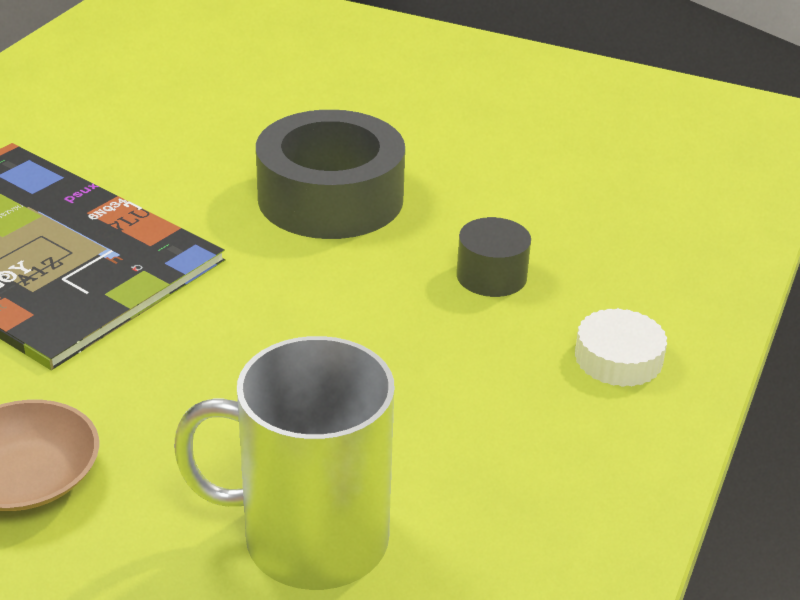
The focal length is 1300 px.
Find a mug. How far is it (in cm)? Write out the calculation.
Location: (306, 478)
Opposite edges: (278, 581), (287, 340)
Size in the image = √((287 − 278)² + (581 − 340)²) = 241 px
Physical size ≈ 13.2 cm
Depth = focal length × physical size ÷ size in the image = 1300 × 13.2 ÷ 241 = 71.2 cm
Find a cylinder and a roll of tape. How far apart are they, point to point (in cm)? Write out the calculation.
Cylinder: pixel (493, 256), depth ≈ 90.8 cm
Roll of tape: pixel (330, 192), depth ≈ 95.6 cm
Gap in the image plane ≈ 12.6 cm
Depth gap = 95.6 − 90.8 = 4.8 cm
Total distance = √(gap in the image plane² + depth gap²) = √(12.6² + 4.8²) = 13.5 cm
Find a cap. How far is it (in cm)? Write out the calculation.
Location: (620, 347)
Opposite edges: (576, 341), (664, 353)
Size in the image = √((664 − 576)² + (353 − 341)²) = 89 px
Physical size ≈ 5.8 cm
Depth = focal length × physical size ÷ size in the image = 1300 × 5.8 ÷ 89 = 84.7 cm
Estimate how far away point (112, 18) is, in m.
1.28
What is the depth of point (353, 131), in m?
1.03
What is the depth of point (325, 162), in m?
1.05
